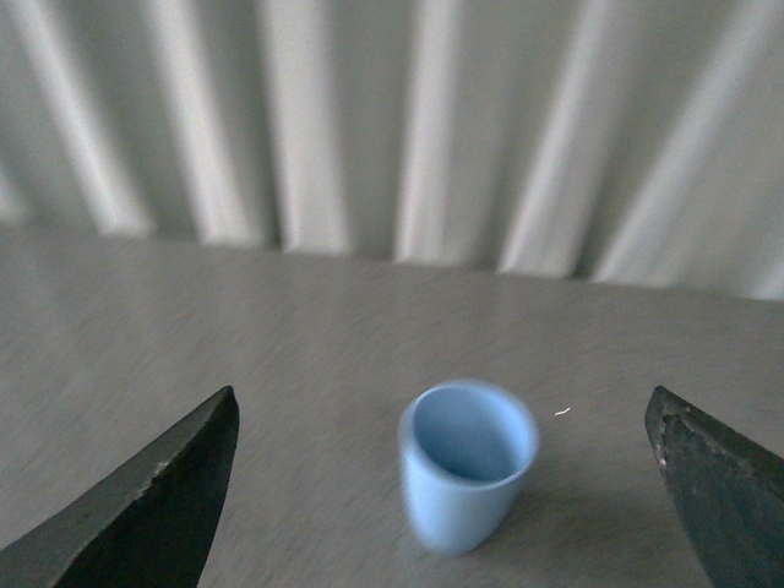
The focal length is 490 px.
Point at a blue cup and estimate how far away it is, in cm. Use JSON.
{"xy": [467, 435], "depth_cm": 32.9}
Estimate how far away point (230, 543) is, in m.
0.327
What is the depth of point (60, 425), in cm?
39.5
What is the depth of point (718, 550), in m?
0.081
